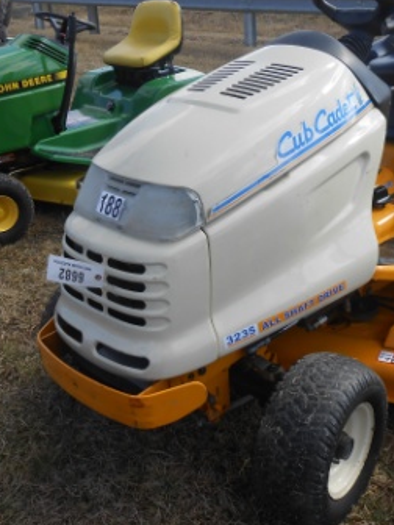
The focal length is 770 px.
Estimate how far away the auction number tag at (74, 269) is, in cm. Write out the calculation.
Endpoints: (46, 267), (103, 276)
Real size ≈ 15.6 cm
Size in pixels = √((103 − 46)² + (276 − 267)²) = 58 px
Depth = focal length × real size / size in pixels = 770 × 15.6 / 58 = 207.1 cm
